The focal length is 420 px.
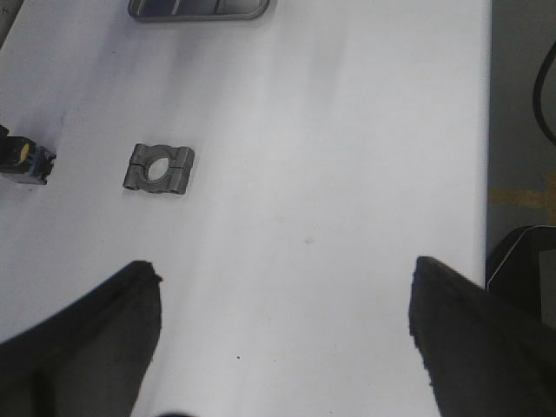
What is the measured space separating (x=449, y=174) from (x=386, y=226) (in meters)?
0.06

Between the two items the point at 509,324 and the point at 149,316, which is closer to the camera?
the point at 509,324

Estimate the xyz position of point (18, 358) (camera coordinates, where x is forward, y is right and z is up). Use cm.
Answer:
(6.6, -4.0, -2.6)

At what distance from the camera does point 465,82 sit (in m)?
0.31

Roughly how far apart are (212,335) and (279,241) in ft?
0.26

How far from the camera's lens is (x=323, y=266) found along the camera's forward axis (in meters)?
0.29

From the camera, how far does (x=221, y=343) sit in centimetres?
28.9

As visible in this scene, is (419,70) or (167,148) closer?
(419,70)

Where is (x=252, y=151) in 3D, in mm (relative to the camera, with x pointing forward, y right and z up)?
(338, -21, 30)

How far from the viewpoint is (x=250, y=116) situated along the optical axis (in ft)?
1.15

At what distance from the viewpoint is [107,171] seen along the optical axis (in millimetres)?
369

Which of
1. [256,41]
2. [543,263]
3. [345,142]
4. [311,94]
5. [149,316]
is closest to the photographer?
[149,316]

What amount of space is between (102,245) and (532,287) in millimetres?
743

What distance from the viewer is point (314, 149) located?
32.4 centimetres

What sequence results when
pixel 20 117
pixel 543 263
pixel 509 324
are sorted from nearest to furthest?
pixel 509 324, pixel 20 117, pixel 543 263

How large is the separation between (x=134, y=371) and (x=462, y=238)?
233 mm

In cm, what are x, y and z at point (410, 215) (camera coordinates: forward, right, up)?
(28.7, 8.8, -1.8)

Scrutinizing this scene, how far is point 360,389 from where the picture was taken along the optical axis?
10.11 inches

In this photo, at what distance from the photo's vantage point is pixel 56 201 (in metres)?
0.37

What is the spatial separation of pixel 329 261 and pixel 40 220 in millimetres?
252

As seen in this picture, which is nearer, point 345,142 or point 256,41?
point 345,142

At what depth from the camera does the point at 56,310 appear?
332 millimetres

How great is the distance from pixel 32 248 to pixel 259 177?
202 millimetres
